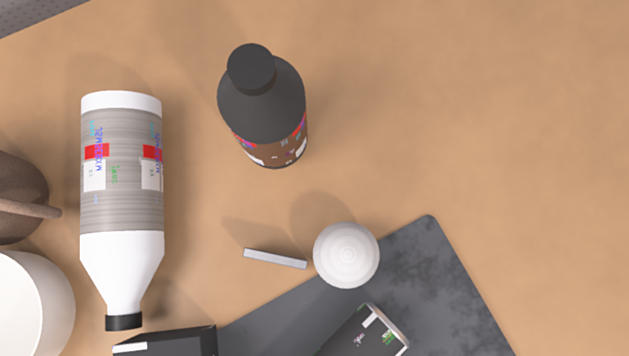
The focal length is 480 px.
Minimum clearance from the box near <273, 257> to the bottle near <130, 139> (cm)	7.2 cm
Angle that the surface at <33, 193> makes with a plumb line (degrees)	2°
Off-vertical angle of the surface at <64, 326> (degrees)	3°
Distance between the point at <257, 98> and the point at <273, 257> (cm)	15.8 cm
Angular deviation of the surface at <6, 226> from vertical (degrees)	1°
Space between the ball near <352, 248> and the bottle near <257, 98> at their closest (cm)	7.1 cm
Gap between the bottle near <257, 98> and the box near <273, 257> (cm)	7.8 cm
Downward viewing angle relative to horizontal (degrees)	81°
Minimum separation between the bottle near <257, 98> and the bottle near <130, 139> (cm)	7.0 cm
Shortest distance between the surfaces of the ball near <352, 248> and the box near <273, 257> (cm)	0.5 cm
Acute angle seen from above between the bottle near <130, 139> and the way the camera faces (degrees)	4°
